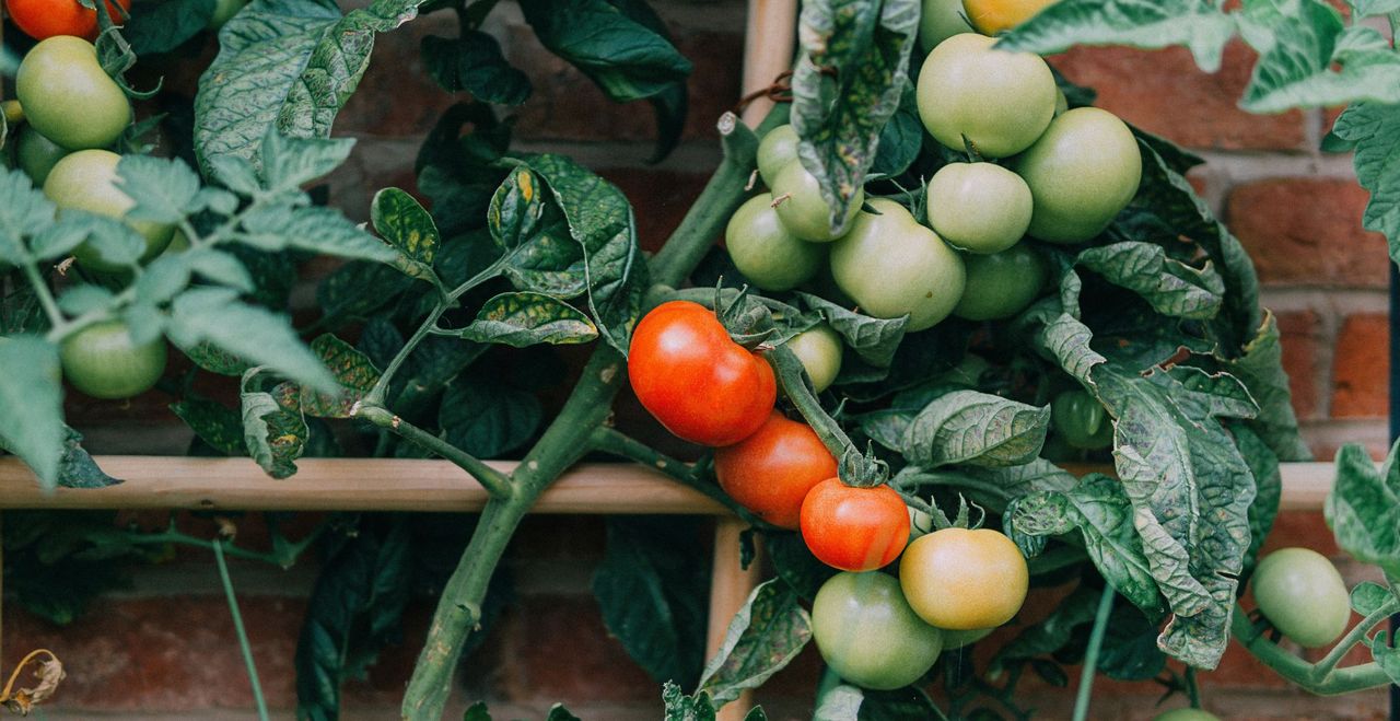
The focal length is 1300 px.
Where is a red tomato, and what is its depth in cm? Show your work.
Pixel: (699, 375)
Endpoints: (638, 324), (758, 429)
Span in pixels = sqrt((758 - 638)**2 + (429 - 324)**2) = 159 px
True span ~ 6.7 cm
Depth = focal length * true span / span in pixels = 1300 * 6.7 / 159 = 54.8 cm
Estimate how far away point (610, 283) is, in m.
0.580
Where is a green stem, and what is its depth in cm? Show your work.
Pixel: (668, 468)
Endpoints: (594, 429), (774, 526)
Span in pixels = sqrt((774 - 594)**2 + (526 - 429)**2) = 204 px
True span ~ 9.9 cm
Depth = focal length * true span / span in pixels = 1300 * 9.9 / 204 = 63.1 cm
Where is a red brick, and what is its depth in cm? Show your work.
Pixel: (1181, 95)
Endpoints: (1050, 59), (1305, 135)
Span in pixels = sqrt((1305 - 1050)**2 + (135 - 59)**2) = 266 px
True span ~ 15.2 cm
Depth = focal length * true span / span in pixels = 1300 * 15.2 / 266 = 74.3 cm
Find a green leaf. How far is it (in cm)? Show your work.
Pixel: (655, 594)
Endpoints: (639, 516), (675, 681)
Span in pixels = sqrt((675 - 639)**2 + (681 - 516)**2) = 169 px
True span ~ 8.8 cm
Depth = focal length * true span / span in pixels = 1300 * 8.8 / 169 = 67.7 cm
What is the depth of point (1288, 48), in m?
0.441
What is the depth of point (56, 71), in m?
0.552
